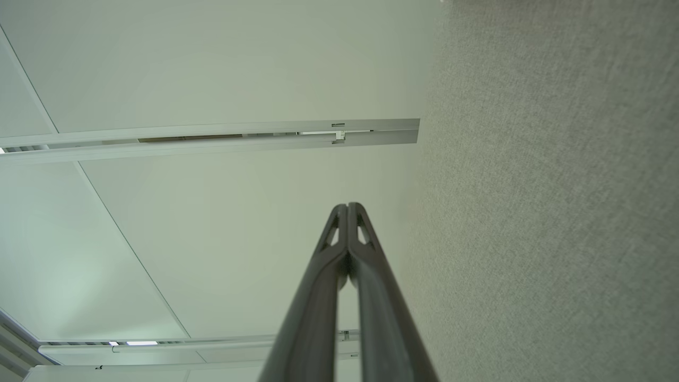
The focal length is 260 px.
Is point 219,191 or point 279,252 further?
point 279,252

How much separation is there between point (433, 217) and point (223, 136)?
0.634 meters

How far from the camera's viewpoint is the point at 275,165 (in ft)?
2.574

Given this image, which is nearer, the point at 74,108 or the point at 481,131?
the point at 481,131

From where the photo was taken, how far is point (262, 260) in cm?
100.8

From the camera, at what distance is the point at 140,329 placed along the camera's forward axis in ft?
4.189

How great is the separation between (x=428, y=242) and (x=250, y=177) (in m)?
0.611

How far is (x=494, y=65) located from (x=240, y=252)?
3.221 feet

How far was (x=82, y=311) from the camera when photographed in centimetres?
118.0

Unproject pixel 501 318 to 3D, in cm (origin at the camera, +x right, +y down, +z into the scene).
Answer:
(12.8, 10.3, 20.5)

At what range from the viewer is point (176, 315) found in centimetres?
121.4

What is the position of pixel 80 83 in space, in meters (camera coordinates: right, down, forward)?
(-0.665, -0.273, 0.633)

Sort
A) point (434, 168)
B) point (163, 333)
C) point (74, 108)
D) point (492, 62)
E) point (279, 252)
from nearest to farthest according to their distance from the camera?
point (492, 62)
point (434, 168)
point (74, 108)
point (279, 252)
point (163, 333)

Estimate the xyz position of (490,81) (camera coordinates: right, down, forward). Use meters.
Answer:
(0.122, -0.088, 0.211)

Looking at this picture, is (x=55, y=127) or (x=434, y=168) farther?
(x=55, y=127)

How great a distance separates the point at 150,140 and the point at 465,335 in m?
0.870

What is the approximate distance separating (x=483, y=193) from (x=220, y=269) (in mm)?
1052

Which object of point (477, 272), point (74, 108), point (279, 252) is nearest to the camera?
point (477, 272)

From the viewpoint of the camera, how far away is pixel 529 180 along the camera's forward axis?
0.172 metres

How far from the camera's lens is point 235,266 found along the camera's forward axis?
3.356 ft

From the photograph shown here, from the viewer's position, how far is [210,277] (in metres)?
1.054

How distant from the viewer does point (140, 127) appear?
27.73 inches

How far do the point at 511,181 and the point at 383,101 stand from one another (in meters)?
0.544
